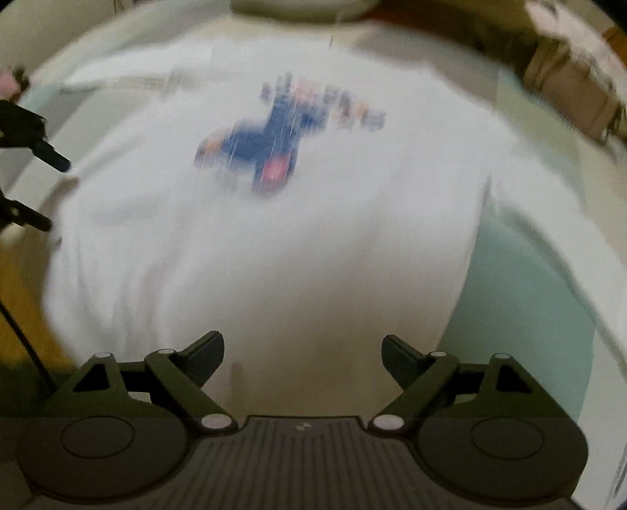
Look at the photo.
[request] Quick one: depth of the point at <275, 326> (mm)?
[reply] Its depth is about 171 millimetres.
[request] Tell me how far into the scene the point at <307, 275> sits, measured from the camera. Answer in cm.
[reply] About 18.4 centimetres from the camera.
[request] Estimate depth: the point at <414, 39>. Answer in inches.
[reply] I'd estimate 14.6 inches.
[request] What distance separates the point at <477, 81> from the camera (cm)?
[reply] The point at <477, 81> sits about 31.6 centimetres away.
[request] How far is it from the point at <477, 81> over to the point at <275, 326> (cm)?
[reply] Roughly 44.9 centimetres in a straight line.
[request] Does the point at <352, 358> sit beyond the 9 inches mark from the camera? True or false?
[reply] false
